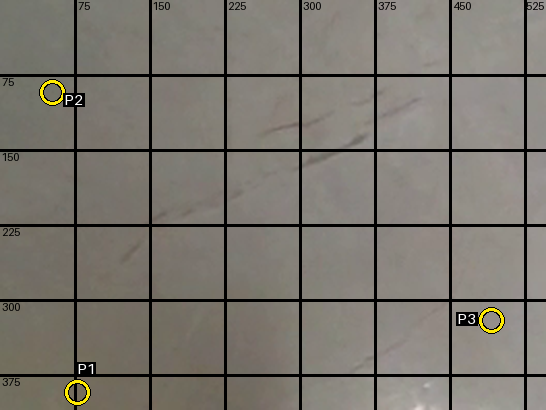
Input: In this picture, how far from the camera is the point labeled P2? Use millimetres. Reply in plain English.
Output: 84 mm, roughly.
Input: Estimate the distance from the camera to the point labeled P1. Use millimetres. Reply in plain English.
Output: I'd say 90 mm.
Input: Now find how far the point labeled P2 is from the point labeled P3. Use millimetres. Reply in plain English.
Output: They're about 63 mm apart.
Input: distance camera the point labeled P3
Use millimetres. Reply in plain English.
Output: Close to 108 mm.
